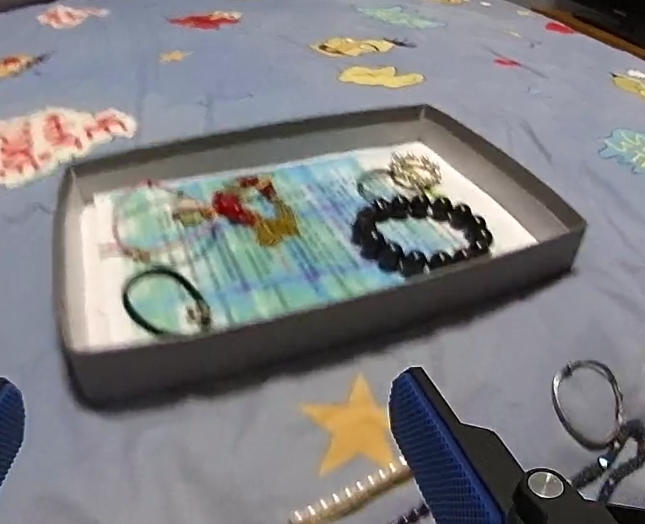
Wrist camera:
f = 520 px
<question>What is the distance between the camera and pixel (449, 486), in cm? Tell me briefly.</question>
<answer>The distance from the camera to pixel (449, 486) is 8.4 cm.</answer>
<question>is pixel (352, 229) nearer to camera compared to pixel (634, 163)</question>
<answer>yes</answer>
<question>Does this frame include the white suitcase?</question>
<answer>no</answer>
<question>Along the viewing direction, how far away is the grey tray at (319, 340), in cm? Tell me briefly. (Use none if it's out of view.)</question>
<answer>The estimated depth of the grey tray at (319, 340) from the camera is 24.1 cm.</answer>
